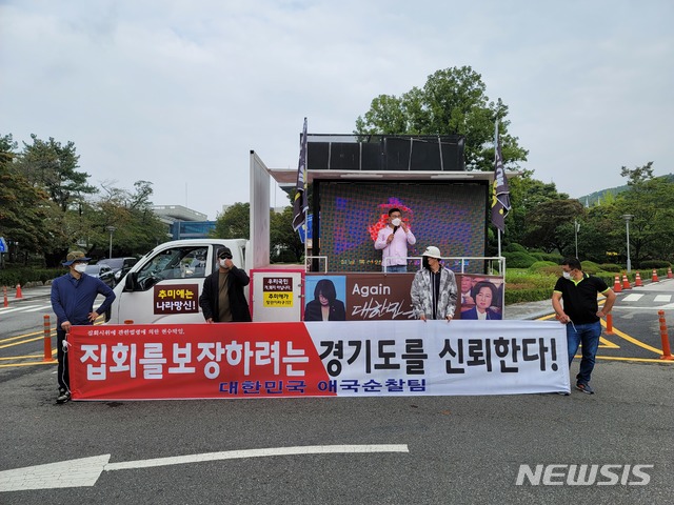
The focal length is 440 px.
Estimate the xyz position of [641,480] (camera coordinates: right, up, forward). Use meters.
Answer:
(2.39, -1.79, 3.47)

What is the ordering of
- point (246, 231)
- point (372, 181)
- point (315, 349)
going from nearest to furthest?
point (315, 349), point (372, 181), point (246, 231)

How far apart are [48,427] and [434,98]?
3397cm

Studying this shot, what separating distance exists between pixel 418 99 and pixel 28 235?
1114 inches

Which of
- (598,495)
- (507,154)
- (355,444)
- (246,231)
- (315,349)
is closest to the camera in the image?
(598,495)

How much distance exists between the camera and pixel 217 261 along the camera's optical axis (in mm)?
7121

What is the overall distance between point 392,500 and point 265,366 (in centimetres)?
275

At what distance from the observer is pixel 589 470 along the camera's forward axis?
3.63m

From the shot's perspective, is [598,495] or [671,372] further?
[671,372]

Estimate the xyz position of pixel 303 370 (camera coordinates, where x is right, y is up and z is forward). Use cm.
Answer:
(-42, -149, 557)

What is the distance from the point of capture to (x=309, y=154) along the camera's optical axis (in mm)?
9953

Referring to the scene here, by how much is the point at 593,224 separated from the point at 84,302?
49.6 metres

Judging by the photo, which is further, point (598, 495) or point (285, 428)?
point (285, 428)

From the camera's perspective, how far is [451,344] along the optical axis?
571 centimetres

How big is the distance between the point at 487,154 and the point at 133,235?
32.7 m

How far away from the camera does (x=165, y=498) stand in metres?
3.22

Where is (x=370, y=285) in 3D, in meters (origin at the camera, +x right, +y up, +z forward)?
(0.55, -0.55, 7.27)

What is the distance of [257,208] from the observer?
777cm

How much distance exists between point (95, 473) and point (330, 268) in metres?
6.78

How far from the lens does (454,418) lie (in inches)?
192

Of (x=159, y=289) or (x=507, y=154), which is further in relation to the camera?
(x=507, y=154)

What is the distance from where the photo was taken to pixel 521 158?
1309 inches

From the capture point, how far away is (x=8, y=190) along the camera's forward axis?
82.3ft
